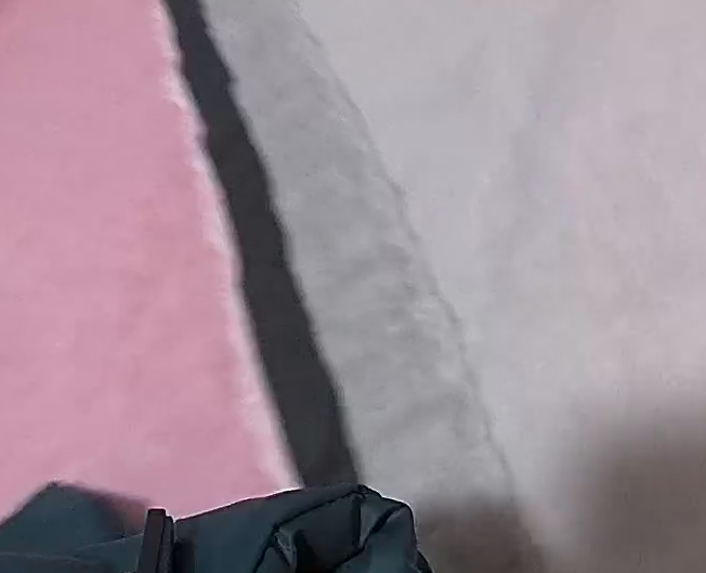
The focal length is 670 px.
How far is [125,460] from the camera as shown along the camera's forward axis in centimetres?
28.8

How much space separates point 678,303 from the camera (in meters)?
0.201

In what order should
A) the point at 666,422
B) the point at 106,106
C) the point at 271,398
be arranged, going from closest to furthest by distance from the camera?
the point at 666,422 < the point at 271,398 < the point at 106,106

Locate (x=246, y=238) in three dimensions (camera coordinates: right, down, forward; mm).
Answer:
(-48, -22, 302)

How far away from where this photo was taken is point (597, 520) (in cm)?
18.5

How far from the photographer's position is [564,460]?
0.199m

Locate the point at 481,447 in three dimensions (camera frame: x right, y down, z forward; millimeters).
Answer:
(44, 52, 215)

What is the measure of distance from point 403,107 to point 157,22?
0.242 meters

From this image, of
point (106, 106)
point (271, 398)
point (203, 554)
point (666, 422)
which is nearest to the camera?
point (203, 554)

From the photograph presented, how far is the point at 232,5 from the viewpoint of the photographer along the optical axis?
390 millimetres

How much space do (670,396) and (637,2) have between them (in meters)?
0.162

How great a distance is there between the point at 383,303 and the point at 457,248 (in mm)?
35

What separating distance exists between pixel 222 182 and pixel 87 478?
16.2cm

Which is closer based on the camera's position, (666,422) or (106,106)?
(666,422)

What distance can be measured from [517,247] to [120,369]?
19.8 centimetres

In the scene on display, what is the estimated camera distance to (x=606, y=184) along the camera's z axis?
0.228m

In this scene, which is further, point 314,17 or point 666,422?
point 314,17

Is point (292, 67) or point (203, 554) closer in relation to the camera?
point (203, 554)

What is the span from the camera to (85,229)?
0.380 m

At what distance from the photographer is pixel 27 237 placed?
1.364ft

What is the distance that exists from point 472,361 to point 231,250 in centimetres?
13.1

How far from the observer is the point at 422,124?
0.278 meters

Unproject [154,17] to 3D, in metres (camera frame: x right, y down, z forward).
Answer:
(-0.133, -0.198, 0.440)
